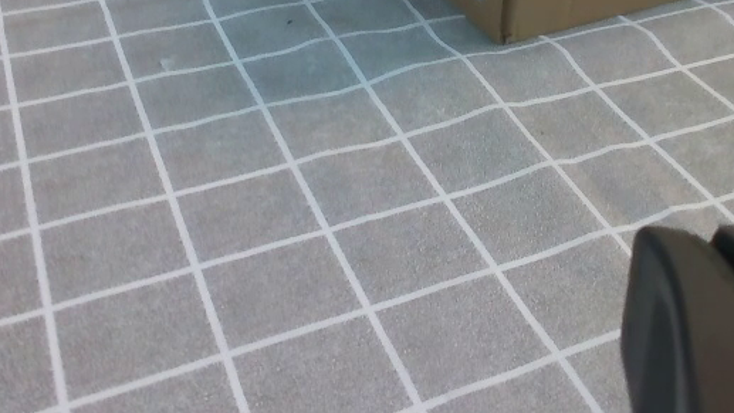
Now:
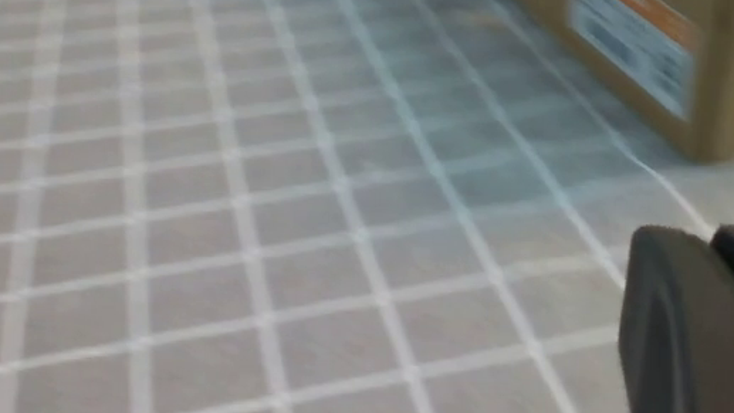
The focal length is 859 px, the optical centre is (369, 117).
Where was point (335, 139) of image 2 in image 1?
[130, 36]
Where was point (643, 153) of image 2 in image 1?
[450, 35]
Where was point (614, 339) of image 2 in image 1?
[408, 218]
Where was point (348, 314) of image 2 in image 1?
[133, 215]
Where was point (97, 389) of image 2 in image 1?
out of view
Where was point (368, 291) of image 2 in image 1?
[158, 191]
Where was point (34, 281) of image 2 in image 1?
out of view
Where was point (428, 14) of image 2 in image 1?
out of view
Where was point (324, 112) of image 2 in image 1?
[120, 8]
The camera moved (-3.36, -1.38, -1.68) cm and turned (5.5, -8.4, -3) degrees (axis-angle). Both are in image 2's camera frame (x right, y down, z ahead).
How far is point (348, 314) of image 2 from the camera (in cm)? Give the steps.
Same point in image 1: (133, 215)
Lens distortion: small
With the camera's turn undone = (133, 215) rotated by (-5.5, 8.4, 3) degrees = (255, 287)
Disparity in x = 255 − 348 = -93 px
Pixels from centre = 255 − 369 = -114 px
Depth = (focal length × move right − pixels from centre × move ahead) / disparity = (859 × (-3.36) − (-114) × (-1.68)) / (-93) = (-2886.24 − 191.52) / (-93) = -3077.76 / (-93) = 33.1 cm
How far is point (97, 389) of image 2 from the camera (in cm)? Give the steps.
Same point in image 1: out of view, so can't triangulate
Estimated depth ≈ 31.2 cm
